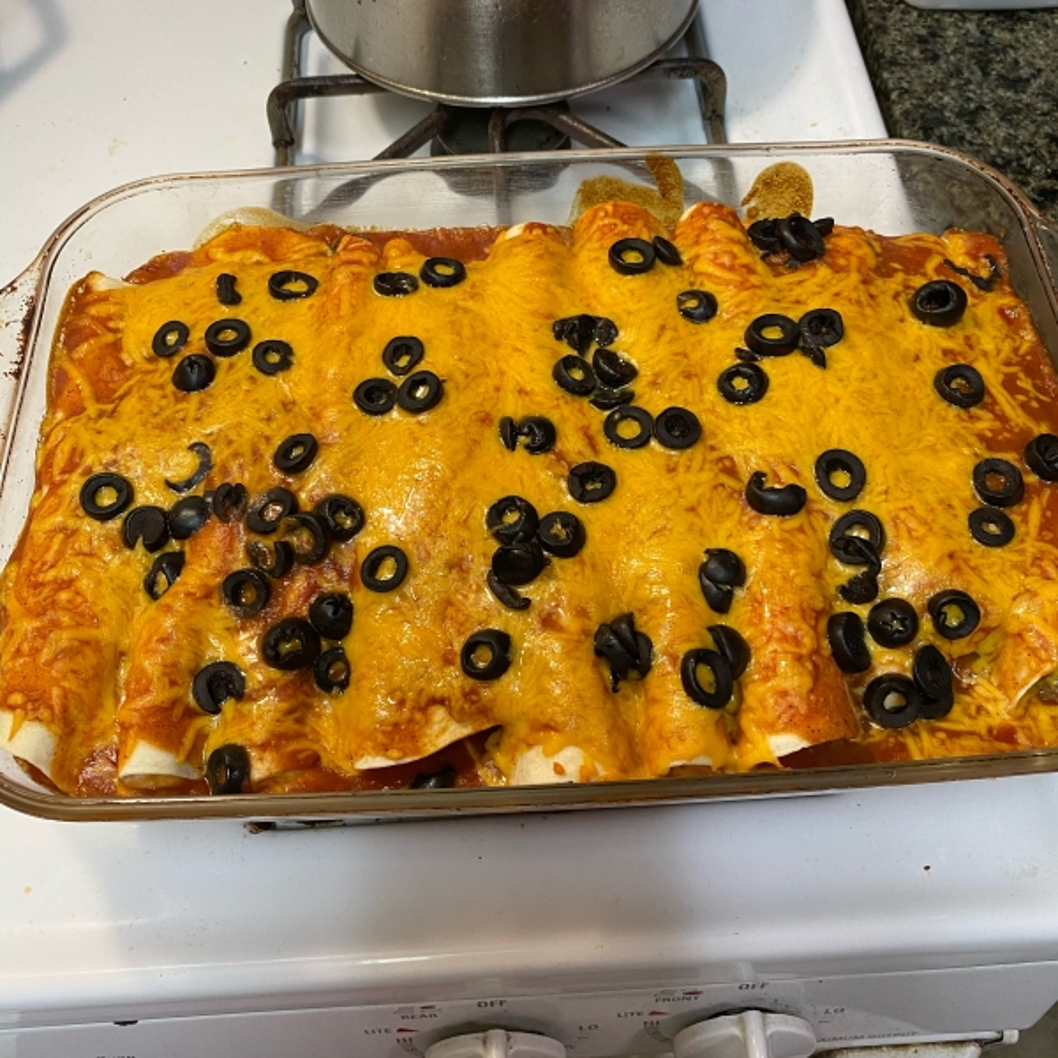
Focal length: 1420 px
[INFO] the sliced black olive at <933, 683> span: 0.7 in
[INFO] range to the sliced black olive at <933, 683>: 13.4 in
